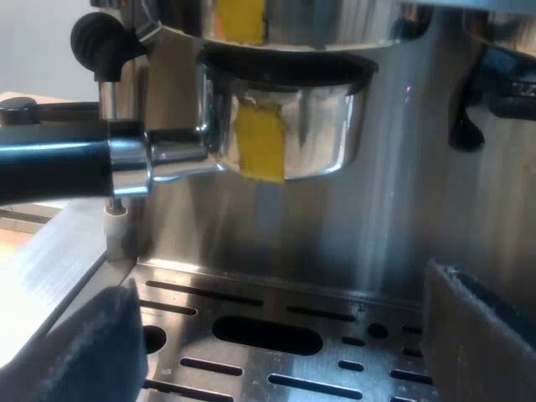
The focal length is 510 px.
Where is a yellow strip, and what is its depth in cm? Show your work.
Position in the image: (258, 142)
Endpoints: (259, 105), (259, 180)
Size in pixels = 180 - 105 = 75 px
Real size ≈ 2.5 cm
Depth = focal length · real size / size in pixels = 510 · 2.5 / 75 = 17.0 cm
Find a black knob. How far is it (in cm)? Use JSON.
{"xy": [99, 42], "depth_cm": 23.2}
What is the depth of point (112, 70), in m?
0.24
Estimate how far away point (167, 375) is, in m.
0.23
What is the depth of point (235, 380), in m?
0.23
